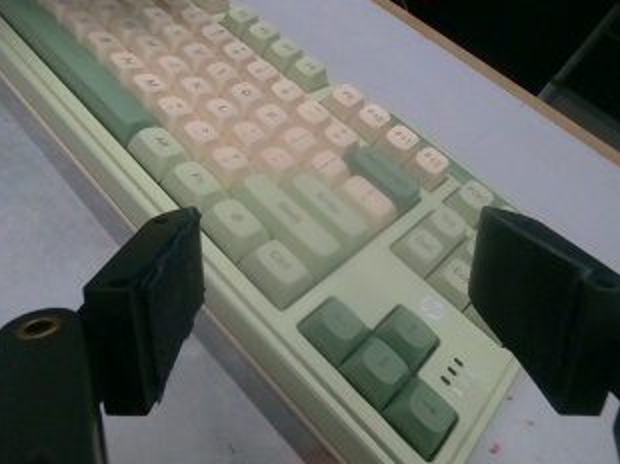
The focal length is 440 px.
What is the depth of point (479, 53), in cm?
165.2
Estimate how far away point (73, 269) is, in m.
0.158
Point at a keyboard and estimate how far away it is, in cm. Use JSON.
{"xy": [205, 119], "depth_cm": 19.9}
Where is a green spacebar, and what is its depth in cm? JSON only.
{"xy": [119, 113], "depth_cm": 17.9}
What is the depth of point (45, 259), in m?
0.157
